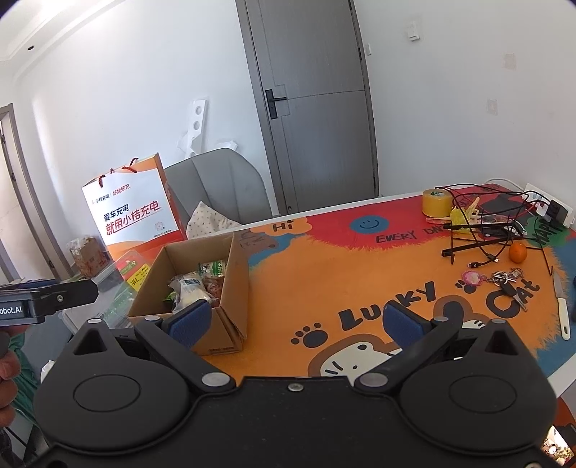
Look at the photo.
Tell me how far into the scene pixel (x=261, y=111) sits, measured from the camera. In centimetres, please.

about 182.1 centimetres

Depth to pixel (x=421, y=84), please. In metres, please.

about 1.076 metres

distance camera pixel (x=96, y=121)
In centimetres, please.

about 162.7 centimetres

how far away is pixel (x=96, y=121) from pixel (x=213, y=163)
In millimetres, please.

about 1561 millimetres

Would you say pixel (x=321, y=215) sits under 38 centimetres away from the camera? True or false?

false

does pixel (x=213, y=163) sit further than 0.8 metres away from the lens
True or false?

true

